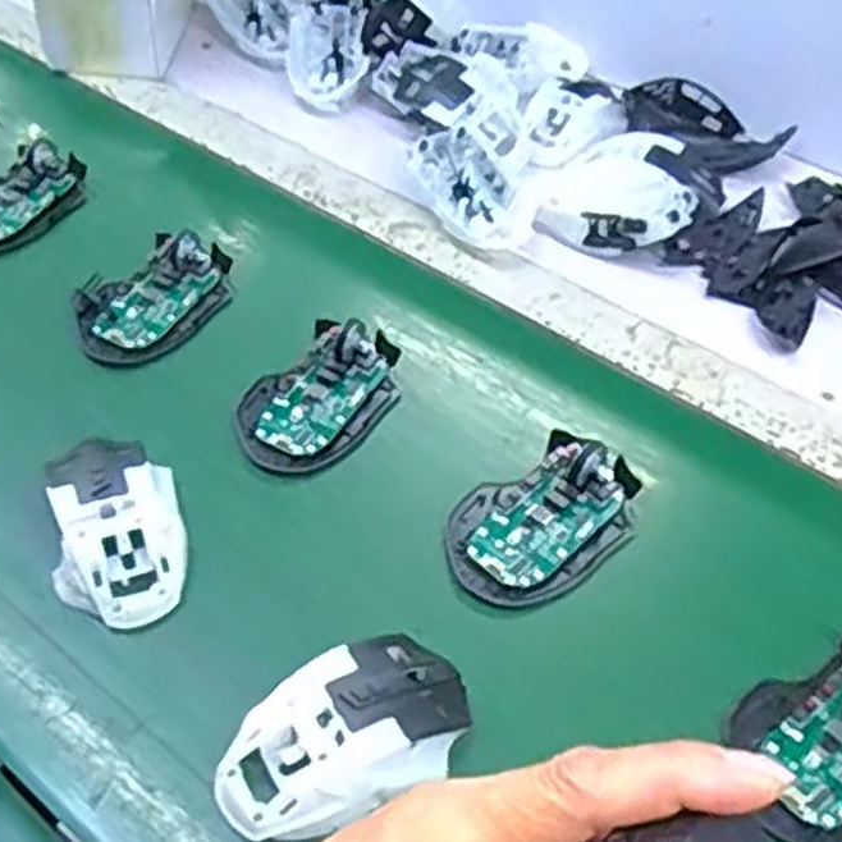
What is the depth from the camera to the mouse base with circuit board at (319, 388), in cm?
58.4
